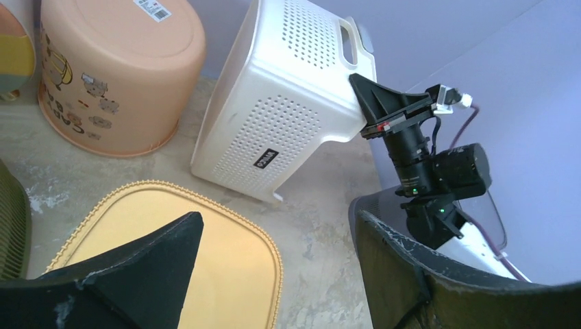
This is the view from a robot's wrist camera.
Checking: how far is the white basket at 283,106 from my camera right now in cm? A rough figure will do. Tell me briefly. Along the camera's viewing axis, the white basket at 283,106 is 42 cm out.
